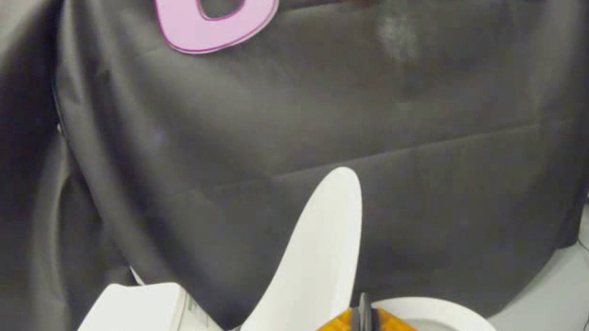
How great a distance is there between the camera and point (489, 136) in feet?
1.835

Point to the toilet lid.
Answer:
(314, 266)

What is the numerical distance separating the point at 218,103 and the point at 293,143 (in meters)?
0.179

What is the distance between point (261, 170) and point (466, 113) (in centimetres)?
44.5

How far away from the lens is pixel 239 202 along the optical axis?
0.631 meters

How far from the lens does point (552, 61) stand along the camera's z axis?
1.639 ft

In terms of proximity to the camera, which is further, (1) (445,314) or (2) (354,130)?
(2) (354,130)

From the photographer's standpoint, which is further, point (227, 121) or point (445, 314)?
point (227, 121)

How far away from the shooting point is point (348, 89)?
56.8cm

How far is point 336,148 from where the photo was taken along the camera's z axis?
0.594m

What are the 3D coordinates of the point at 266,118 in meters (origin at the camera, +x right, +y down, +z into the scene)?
(-0.057, -0.104, 0.591)

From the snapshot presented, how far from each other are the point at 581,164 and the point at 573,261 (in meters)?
0.342

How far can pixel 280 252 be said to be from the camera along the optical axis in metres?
0.648

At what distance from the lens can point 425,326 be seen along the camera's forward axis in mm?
397

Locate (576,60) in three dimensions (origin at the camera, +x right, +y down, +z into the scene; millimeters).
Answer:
(695, -338, 485)

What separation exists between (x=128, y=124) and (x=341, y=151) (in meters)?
0.474

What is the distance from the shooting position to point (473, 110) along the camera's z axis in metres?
0.552
